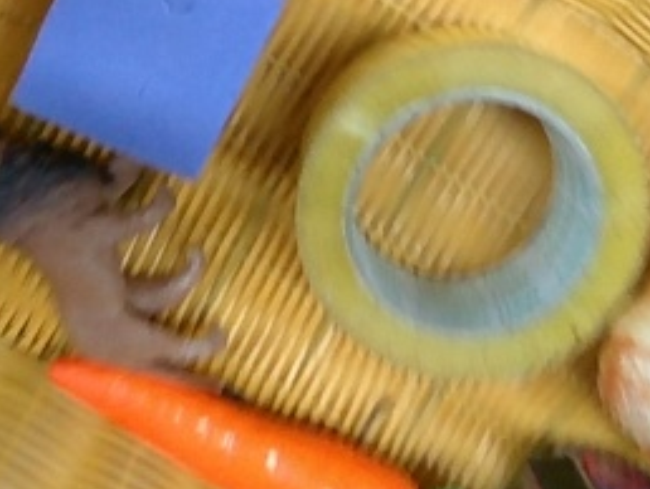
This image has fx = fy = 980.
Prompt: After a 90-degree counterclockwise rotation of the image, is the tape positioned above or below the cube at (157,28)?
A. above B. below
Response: A

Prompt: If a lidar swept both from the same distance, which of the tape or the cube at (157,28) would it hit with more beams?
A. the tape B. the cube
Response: A

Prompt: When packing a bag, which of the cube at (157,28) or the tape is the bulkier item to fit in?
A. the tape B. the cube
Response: A

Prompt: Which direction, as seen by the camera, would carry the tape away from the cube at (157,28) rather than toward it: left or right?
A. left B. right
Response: B

